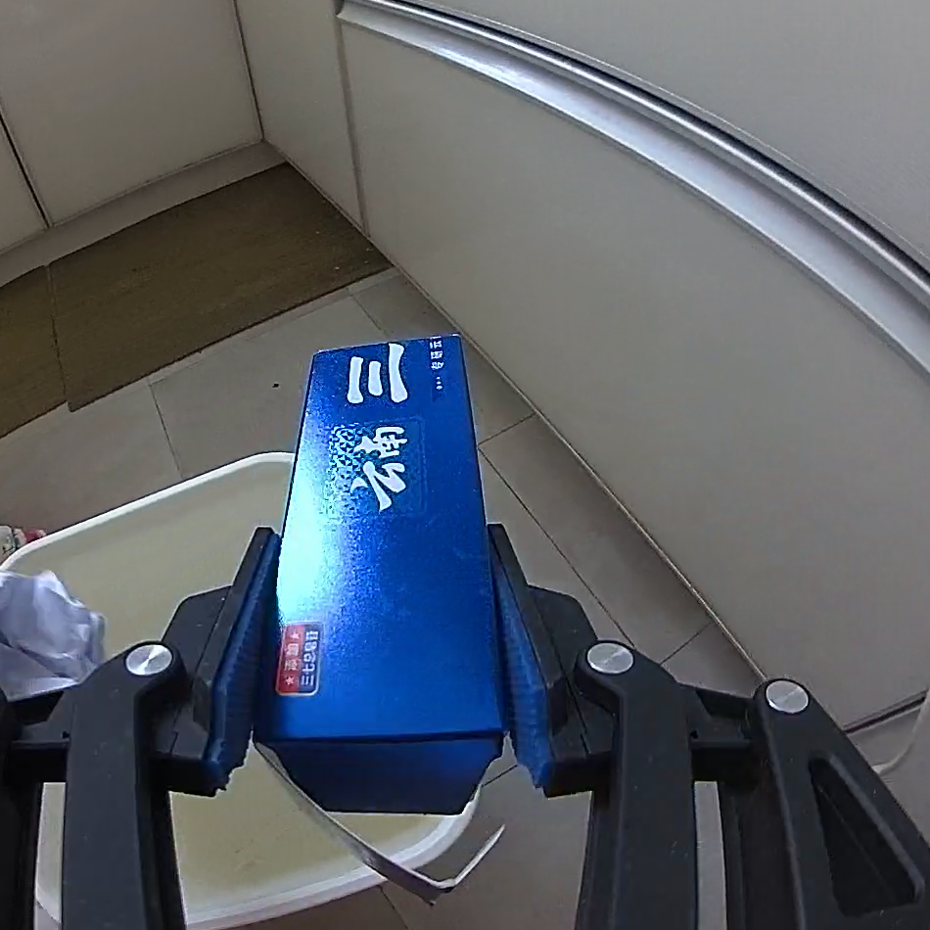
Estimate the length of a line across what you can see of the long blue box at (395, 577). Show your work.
Real size ≈ 3.7 cm
Edge pixels: (276, 584), (491, 572)
Size in pixels = sqrt((491 - 276)^2 + (584 - 572)^2) = 215 px
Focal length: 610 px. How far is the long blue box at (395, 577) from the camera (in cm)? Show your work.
Depth = focal length * real size / size in pixels = 610 * 3.7 / 215 = 10.5 cm
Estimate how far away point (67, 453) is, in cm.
68.4
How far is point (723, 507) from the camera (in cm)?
34.7
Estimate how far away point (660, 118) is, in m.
0.261
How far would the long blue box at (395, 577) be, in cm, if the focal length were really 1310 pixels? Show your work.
Depth = focal length * real size / size in pixels = 1310 * 3.7 / 215 = 22.5 cm
